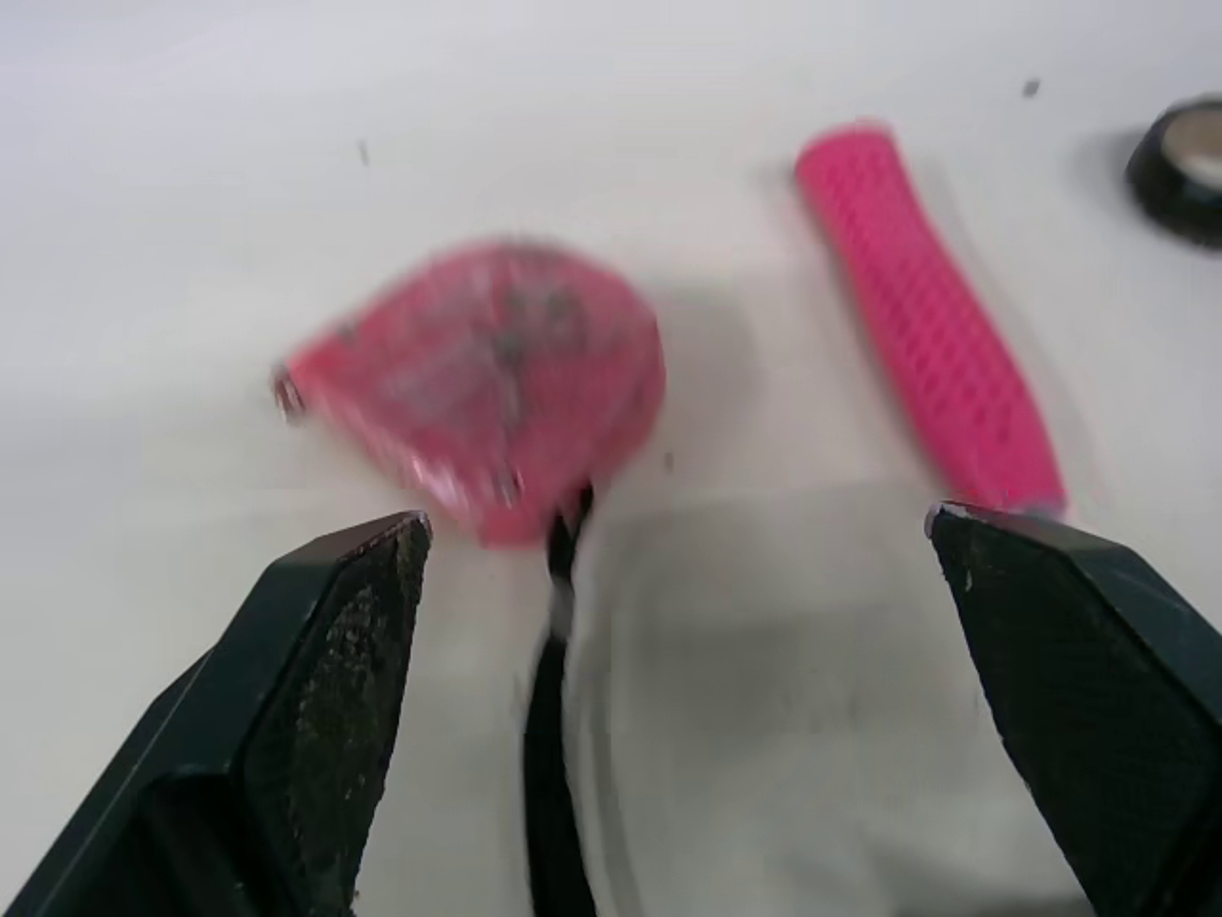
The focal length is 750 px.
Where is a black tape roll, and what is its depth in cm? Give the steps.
Location: (1173, 172)
Endpoints: (1174, 107), (1174, 232)
Size in the image = 232 - 107 = 125 px
Actual size ≈ 2.7 cm
Depth = focal length × actual size / size in the image = 750 × 2.7 / 125 = 16.2 cm
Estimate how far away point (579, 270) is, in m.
0.142
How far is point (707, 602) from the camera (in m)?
0.118
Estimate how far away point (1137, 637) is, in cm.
6.4
